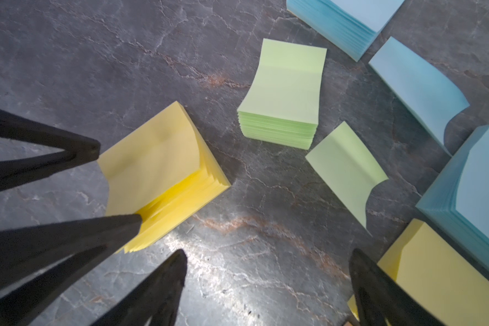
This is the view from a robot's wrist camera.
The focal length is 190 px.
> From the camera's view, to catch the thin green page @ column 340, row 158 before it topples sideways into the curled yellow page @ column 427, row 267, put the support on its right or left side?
Right.
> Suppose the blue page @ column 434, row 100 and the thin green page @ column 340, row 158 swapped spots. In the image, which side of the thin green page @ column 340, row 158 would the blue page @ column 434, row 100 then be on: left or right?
Left.
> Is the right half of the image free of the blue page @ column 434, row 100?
No.
